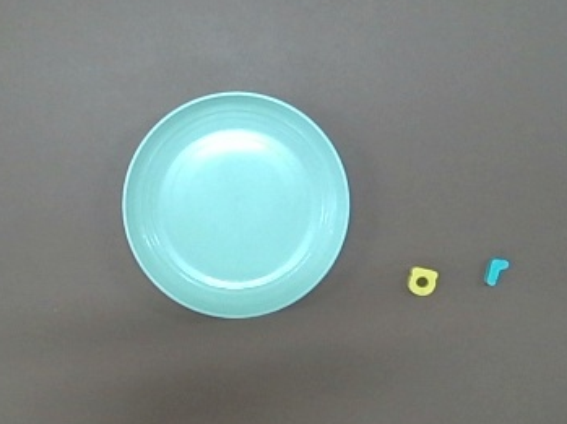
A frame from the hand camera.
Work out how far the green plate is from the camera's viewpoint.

around 0.56 m

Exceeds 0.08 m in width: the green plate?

yes

